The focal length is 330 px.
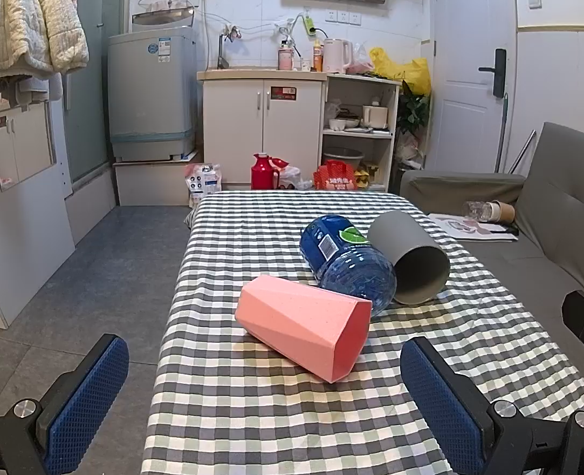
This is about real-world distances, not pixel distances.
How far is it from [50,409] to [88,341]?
1.041 meters

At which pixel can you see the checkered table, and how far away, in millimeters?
(276, 441), 188 millimeters

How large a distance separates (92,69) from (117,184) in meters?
0.753

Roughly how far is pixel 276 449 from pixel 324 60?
7.100ft

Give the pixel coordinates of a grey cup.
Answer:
[411,257]

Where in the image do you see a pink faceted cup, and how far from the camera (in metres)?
(303,326), 0.223 metres

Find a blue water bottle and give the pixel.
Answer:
[346, 260]

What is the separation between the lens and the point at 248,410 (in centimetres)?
21.0

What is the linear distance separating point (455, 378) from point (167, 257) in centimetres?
143.1

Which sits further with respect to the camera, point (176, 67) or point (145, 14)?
point (145, 14)

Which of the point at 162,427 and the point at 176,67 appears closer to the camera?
the point at 162,427

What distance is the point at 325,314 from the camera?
223 millimetres

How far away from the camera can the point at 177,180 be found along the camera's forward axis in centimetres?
188.6

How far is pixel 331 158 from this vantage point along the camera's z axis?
81.38 inches

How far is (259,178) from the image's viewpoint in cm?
166.9

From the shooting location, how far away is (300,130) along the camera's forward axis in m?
1.912

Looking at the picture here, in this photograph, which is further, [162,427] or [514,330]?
[514,330]

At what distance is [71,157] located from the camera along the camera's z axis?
1.371 m

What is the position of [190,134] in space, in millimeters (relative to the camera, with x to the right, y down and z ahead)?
(-610, -628, 1883)

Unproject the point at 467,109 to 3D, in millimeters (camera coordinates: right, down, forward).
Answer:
(1032, -740, 1637)

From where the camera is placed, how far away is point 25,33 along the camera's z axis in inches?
21.99
